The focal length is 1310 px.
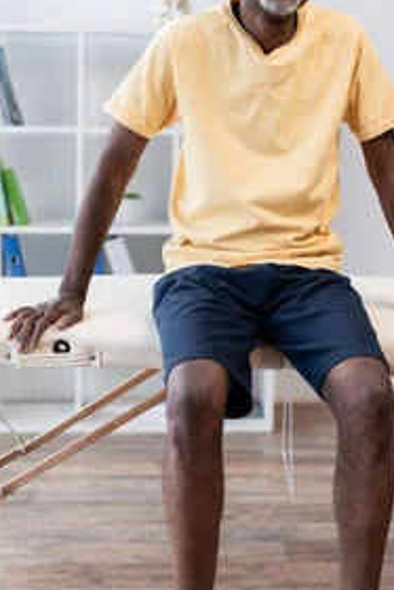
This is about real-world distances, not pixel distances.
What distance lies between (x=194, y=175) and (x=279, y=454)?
1.44 m

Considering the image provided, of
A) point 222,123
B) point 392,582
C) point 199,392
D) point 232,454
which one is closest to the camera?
point 199,392

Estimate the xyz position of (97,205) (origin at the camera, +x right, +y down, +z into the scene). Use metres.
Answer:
(-0.16, -0.14, 2.08)

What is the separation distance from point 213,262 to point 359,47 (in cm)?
44

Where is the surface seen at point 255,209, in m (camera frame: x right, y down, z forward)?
(0.09, -0.13, 2.00)

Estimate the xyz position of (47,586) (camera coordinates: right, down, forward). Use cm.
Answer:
(-27, 53, 245)

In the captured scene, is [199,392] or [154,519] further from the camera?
[154,519]

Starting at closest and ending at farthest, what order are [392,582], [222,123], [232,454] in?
[222,123], [392,582], [232,454]

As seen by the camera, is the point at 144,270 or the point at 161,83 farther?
the point at 144,270

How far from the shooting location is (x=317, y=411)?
3784 mm

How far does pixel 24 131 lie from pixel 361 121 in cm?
159

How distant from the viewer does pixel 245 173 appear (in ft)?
6.66

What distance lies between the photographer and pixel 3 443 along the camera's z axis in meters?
3.46

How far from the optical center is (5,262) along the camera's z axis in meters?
3.57

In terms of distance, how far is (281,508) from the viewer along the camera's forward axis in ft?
9.50

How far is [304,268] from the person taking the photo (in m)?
2.00

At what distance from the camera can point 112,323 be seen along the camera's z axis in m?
1.95

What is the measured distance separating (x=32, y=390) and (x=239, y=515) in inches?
44.9

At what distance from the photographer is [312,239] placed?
2.05m

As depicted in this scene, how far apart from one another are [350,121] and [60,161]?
1.77 meters

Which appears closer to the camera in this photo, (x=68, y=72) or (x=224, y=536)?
(x=224, y=536)

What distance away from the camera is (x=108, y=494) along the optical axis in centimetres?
302

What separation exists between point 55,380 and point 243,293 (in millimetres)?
1998
